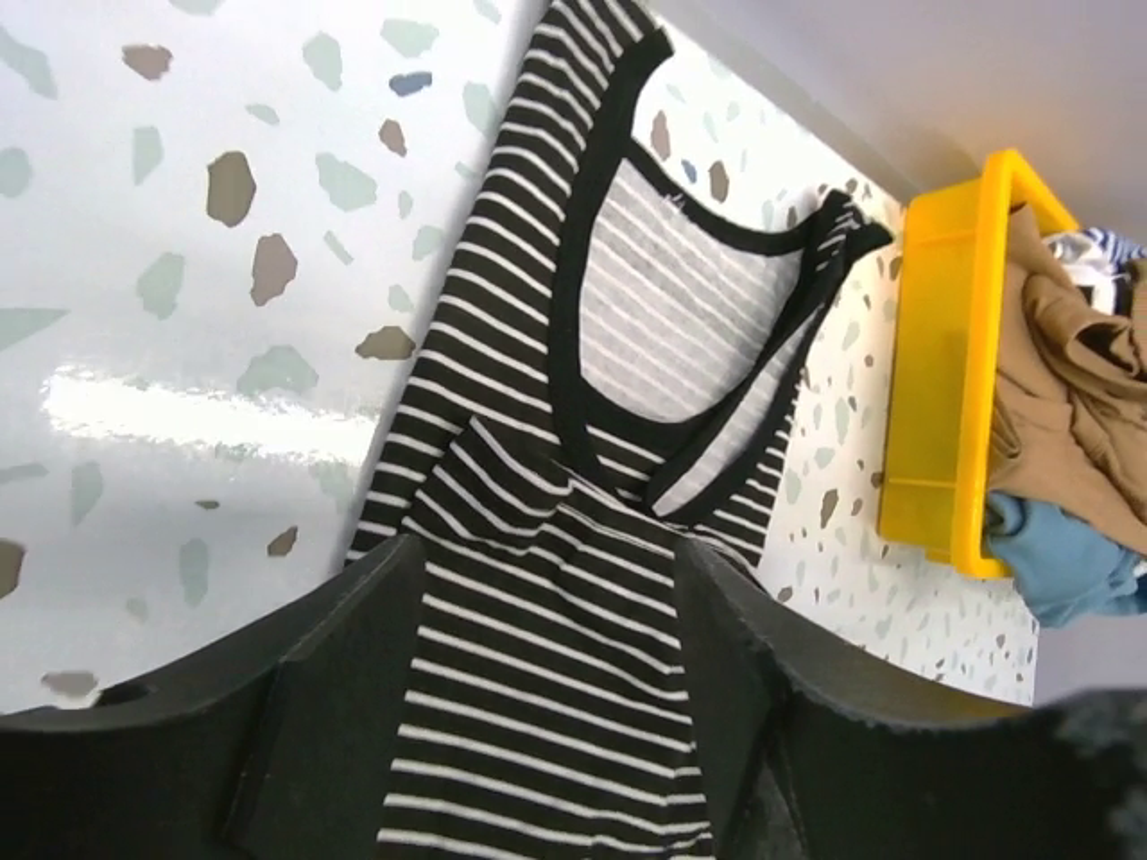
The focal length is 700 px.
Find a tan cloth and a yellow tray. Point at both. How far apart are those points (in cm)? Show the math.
Tan cloth: at (1042, 421), depth ≈ 42.8 cm
Yellow tray: at (954, 224), depth ≈ 41.1 cm
Offset in the image plane ≈ 13.3 cm
Depth offset = 42.8 - 41.1 = 1.7 cm
Total distance = sqrt(offset in the image plane^2 + depth offset^2) = sqrt(13.3^2 + 1.7^2) = 13.4 cm
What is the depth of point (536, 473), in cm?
24.0
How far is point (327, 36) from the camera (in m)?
0.205
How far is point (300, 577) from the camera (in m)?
0.205
